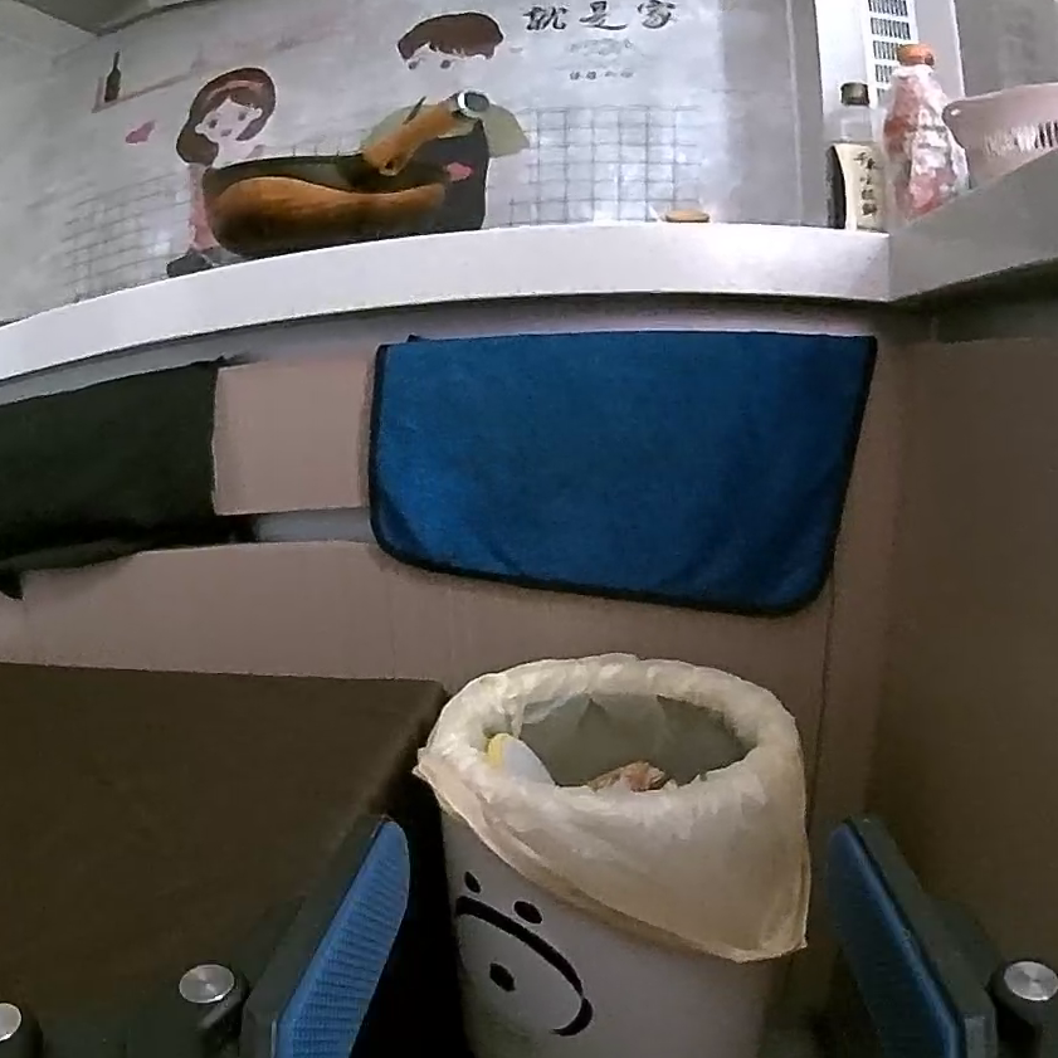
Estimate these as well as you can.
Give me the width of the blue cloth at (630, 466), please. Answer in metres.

0.200m.

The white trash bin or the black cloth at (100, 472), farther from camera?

The black cloth.

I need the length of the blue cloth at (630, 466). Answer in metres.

0.363m.

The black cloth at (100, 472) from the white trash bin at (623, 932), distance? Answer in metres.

0.578m.

